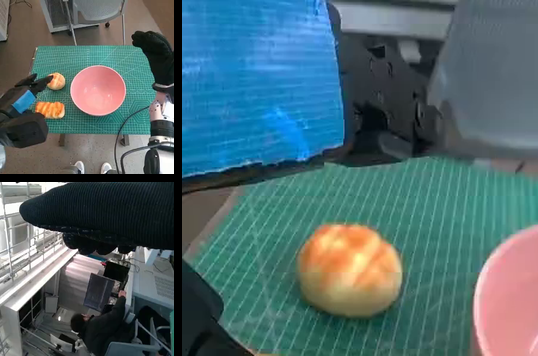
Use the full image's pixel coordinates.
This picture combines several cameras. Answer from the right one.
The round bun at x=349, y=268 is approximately 0.077 meters in width.
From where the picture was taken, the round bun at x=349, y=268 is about 0.325 meters away.
